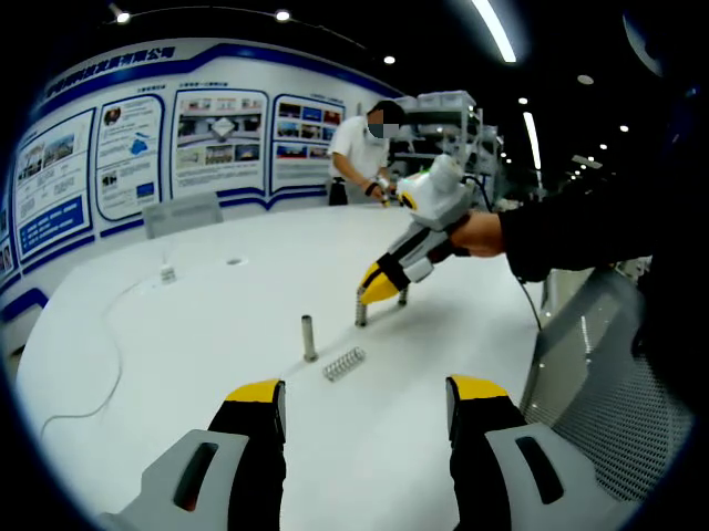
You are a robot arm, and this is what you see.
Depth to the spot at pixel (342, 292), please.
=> It's roughly 41.2cm from the lens.
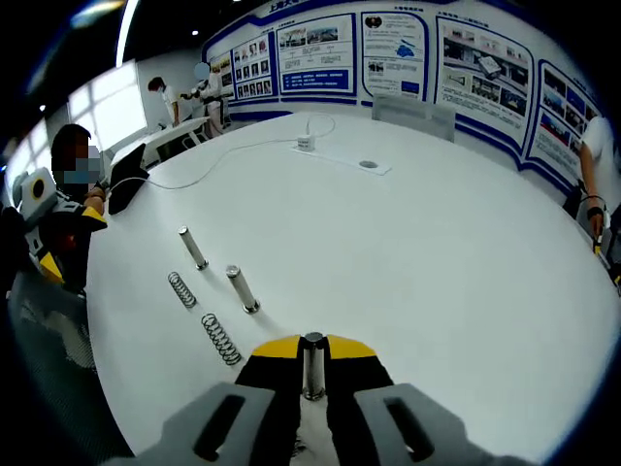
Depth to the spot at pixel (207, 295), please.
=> It's roughly 19.3cm from the lens.
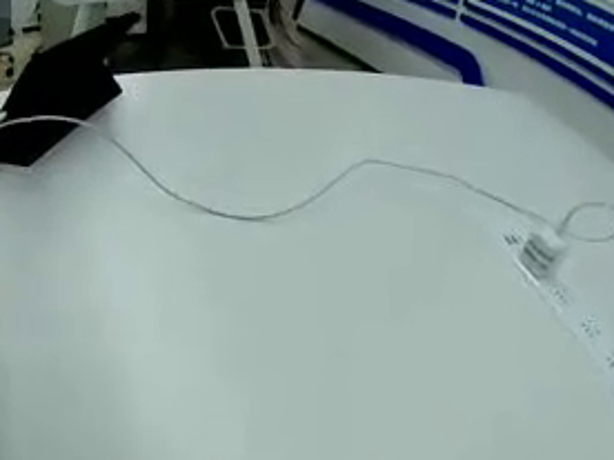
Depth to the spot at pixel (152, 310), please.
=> It's roughly 29.6cm from the lens.
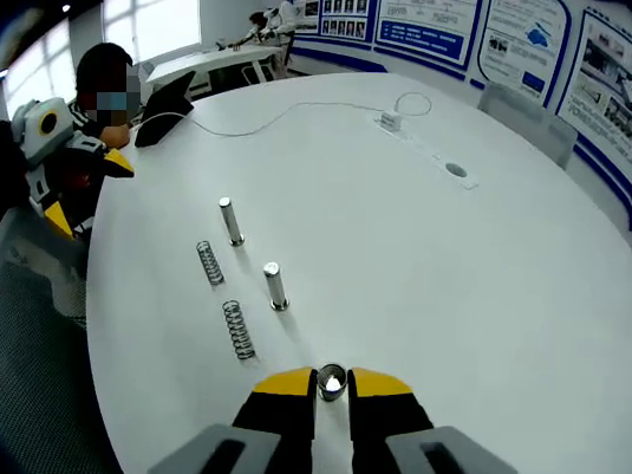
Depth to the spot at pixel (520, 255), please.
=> It's roughly 25.8cm from the lens.
